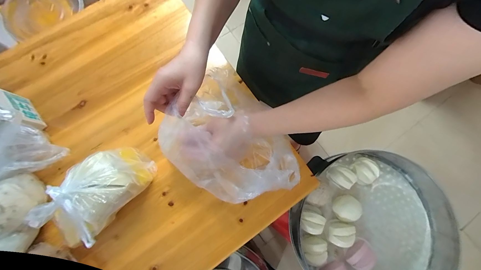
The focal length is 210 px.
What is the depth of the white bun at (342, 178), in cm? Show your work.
Opposite edges: (330, 166), (354, 184)
Real span ≈ 10.4 cm
Span in pixels = sqrt((354 - 330)^2 + (184 - 166)^2) = 30 px
Depth = focal length * real span / span in pixels = 210 * 10.4 / 30 = 72.8 cm
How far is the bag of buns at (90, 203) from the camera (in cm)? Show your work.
Opposite edges: (147, 157), (67, 244)
Real span ≈ 24.1 cm
Span in pixels = sqrt((147 - 67)^2 + (244 - 157)^2) = 118 px
Depth = focal length * real span / span in pixels = 210 * 24.1 / 118 = 42.9 cm
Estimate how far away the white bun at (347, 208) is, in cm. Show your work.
Opposite edges: (332, 208), (362, 208)
Real span ≈ 10.2 cm
Span in pixels = 362 - 332 = 30 px
Depth = focal length * real span / span in pixels = 210 * 10.2 / 30 = 71.4 cm
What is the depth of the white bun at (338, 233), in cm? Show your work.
Opposite edges: (325, 232), (356, 232)
Real span ≈ 10.3 cm
Span in pixels = 356 - 325 = 31 px
Depth = focal length * real span / span in pixels = 210 * 10.3 / 31 = 69.8 cm
